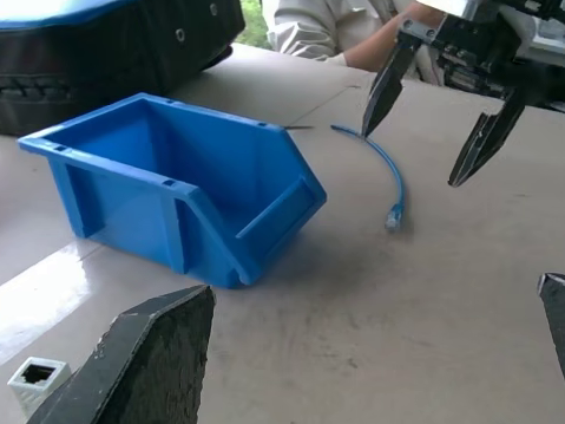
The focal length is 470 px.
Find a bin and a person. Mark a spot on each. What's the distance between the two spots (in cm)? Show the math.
Bin: pixel (172, 193), depth ≈ 26.3 cm
Person: pixel (336, 20), depth ≈ 103.1 cm
Offset in the image plane ≈ 53.1 cm
Depth offset = 103.1 - 26.3 = 76.8 cm
Total distance = √(offset in the image plane² + depth offset²) = √(53.1² + 76.8²) = 93.4 cm
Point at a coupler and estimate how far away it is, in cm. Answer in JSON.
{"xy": [33, 374], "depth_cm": 21.1}
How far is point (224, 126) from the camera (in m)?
0.348
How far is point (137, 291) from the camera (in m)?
0.315
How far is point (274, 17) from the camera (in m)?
1.003
